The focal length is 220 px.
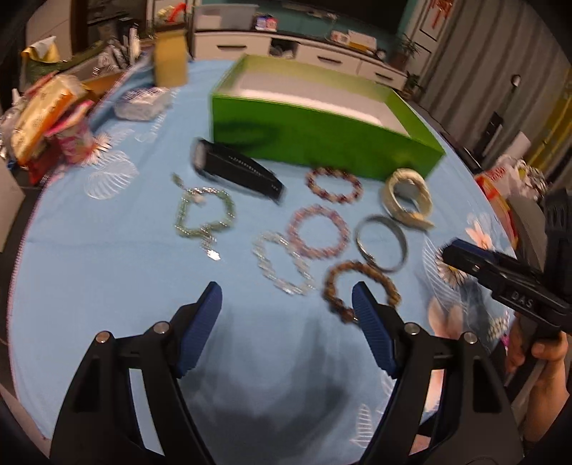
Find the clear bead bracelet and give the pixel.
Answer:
[282, 265]

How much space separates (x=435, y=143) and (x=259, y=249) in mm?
258

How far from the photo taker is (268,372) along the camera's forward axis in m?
0.126

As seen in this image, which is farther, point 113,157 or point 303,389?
point 113,157

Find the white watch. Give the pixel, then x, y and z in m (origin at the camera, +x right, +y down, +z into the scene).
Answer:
(408, 199), at (0.160, -0.036, 0.254)

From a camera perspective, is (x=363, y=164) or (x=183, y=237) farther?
(x=363, y=164)

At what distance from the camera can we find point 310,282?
169mm

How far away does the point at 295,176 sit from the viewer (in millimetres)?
232

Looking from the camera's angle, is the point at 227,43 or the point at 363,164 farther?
the point at 227,43

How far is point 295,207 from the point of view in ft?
0.685

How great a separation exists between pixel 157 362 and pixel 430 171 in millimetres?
317

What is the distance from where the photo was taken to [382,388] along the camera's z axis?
0.126 m

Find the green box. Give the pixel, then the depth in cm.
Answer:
(322, 140), 21.2 cm

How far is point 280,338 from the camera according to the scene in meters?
0.141

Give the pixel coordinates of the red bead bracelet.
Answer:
[334,184]

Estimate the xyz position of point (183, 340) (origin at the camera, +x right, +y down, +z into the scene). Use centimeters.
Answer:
(-3.4, 3.8, 6.1)

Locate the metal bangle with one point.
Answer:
(381, 243)

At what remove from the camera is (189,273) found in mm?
154

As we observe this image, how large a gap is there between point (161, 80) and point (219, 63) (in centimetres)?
17.6

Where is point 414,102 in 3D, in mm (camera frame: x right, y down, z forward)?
(1658, -1604, 2138)

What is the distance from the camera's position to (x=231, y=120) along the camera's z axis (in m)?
0.191

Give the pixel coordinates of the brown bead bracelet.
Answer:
(389,288)

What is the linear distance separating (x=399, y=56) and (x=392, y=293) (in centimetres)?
261.1
